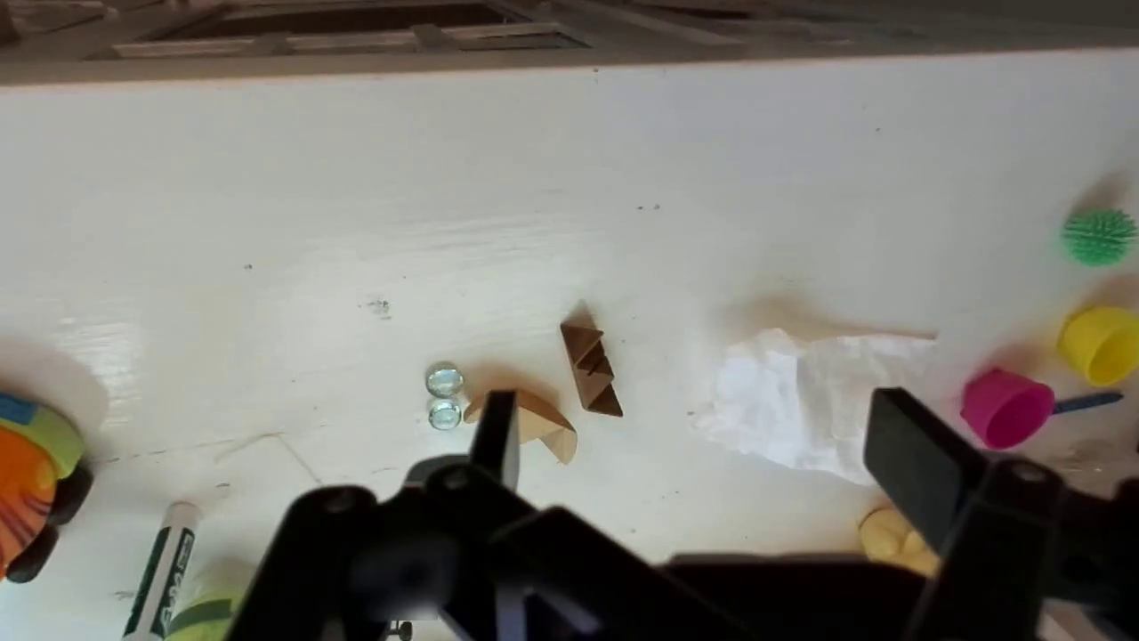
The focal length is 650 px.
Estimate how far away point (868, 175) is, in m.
0.374
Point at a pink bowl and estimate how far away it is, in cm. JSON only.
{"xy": [1005, 409], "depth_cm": 49.5}
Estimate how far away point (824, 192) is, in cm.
37.2
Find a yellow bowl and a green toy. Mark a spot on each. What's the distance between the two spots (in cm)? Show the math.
Yellow bowl: pixel (1102, 344), depth ≈ 46.1 cm
Green toy: pixel (1100, 238), depth ≈ 42.0 cm
Offset in the image plane ≈ 7.8 cm
Depth offset = 46.1 - 42.0 = 4.1 cm
Distance = √(offset in the image plane² + depth offset²) = √(7.8² + 4.1²) = 8.8 cm
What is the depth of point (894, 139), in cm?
36.7
